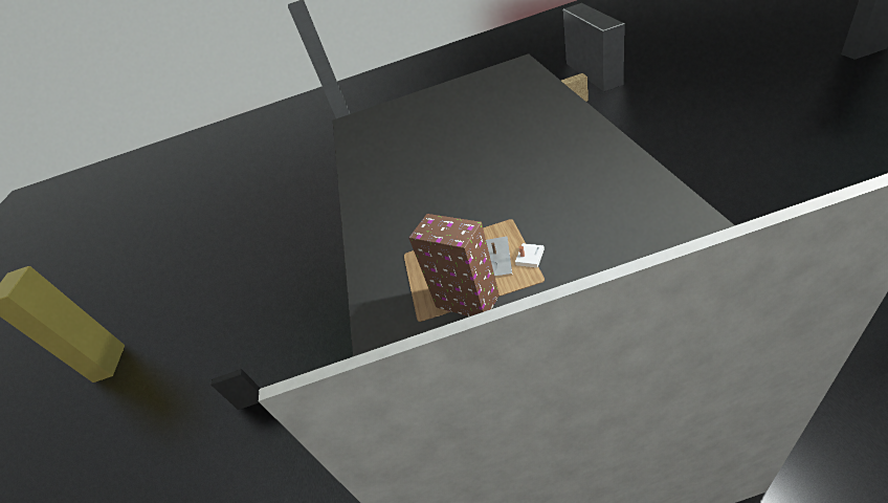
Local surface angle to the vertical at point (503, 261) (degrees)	89
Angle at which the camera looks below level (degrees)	41
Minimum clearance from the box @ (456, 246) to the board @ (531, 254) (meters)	0.112
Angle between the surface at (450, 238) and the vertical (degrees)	90
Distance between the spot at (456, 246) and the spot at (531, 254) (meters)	0.340
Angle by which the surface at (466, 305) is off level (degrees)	90
